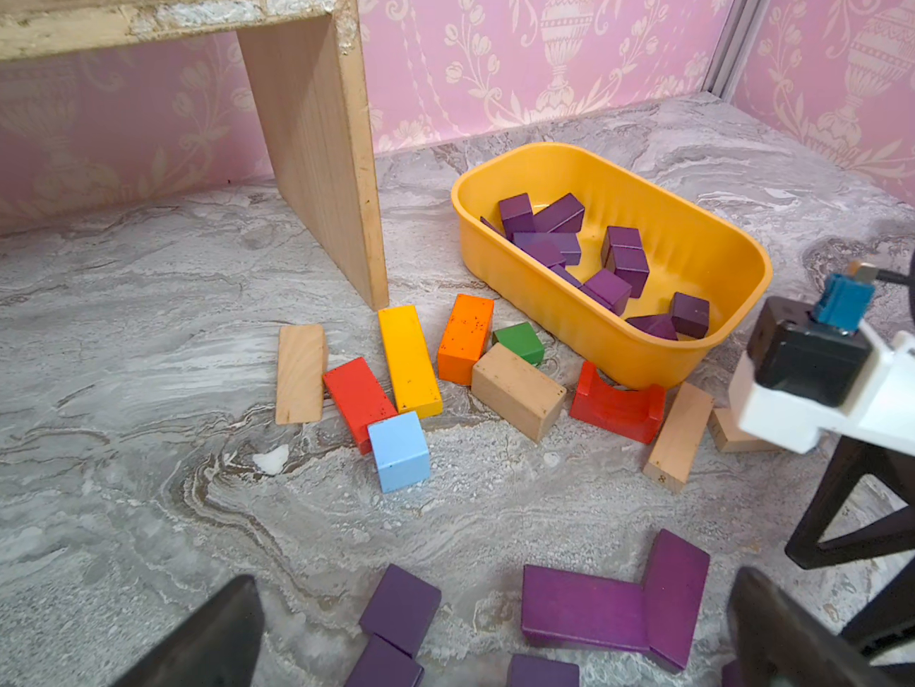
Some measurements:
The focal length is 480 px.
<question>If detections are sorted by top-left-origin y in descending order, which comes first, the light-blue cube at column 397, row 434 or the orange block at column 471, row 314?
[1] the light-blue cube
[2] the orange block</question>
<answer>[1] the light-blue cube</answer>
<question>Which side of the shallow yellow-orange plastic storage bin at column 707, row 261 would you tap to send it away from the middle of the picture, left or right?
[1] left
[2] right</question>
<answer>[1] left</answer>
